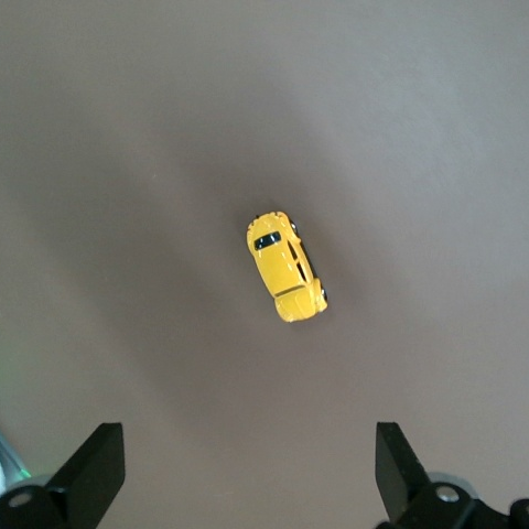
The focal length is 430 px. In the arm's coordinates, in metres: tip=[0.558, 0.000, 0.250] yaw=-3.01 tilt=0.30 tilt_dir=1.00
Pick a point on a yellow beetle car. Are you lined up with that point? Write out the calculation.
Yellow beetle car: pixel (292, 283)
Going straight down, the gripper lands at: (319, 250)
Error right in the image ≈ -0.021 m
Error up in the image ≈ -0.022 m
Image right, in the arm's axes = (cos(yaw), sin(yaw)) = (cos(-3.01), sin(-3.01)) = (-0.991, -0.131)
Image up, in the arm's axes = (-sin(yaw), cos(yaw)) = (0.131, -0.991)
Move = error right × image right + error up × image up = -0.021 × (-0.991, -0.131) + (-0.022) × (0.131, -0.991) = (0.018, 0.025) m
New position = tip + move = (0.558, 0.000) + (0.018, 0.025) = (0.576, 0.025) m
Length of the move = √(0.018² + 0.025²) = 0.031 m
Lined up (within 0.02 m)? 0.031 ≥ 0.02, so no
